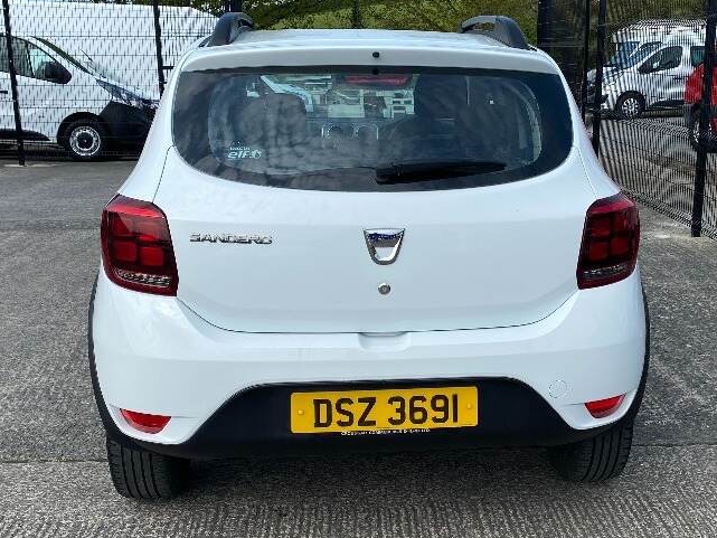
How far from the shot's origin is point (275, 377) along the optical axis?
2.75m

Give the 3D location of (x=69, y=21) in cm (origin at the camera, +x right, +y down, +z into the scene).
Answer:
(-455, -392, 1552)

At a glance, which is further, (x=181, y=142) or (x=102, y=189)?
(x=102, y=189)

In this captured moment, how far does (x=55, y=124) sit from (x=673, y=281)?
401 inches

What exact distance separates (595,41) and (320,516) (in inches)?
296

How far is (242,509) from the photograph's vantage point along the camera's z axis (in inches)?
132

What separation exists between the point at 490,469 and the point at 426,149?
1354mm

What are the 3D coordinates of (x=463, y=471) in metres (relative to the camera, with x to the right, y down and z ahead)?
(0.40, 0.76, 3.60)

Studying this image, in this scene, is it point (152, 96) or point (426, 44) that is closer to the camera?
point (426, 44)

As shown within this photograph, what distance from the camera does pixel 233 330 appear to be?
9.20 feet

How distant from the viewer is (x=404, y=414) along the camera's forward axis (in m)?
2.81

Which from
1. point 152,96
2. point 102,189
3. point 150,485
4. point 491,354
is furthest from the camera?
point 152,96

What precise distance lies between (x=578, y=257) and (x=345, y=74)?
0.91 meters

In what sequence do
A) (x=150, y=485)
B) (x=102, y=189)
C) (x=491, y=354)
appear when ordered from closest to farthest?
(x=491, y=354) < (x=150, y=485) < (x=102, y=189)

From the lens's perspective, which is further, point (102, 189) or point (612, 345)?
point (102, 189)

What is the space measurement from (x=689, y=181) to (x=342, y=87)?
270 inches

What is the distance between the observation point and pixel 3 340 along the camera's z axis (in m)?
5.31

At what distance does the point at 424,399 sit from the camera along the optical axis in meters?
2.80

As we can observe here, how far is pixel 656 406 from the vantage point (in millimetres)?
4159

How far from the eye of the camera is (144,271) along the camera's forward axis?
2810 mm

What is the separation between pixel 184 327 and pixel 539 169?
1155mm

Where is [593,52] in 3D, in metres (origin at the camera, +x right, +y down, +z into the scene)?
(2.45, -2.27, 9.86)

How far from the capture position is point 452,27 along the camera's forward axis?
2324 centimetres
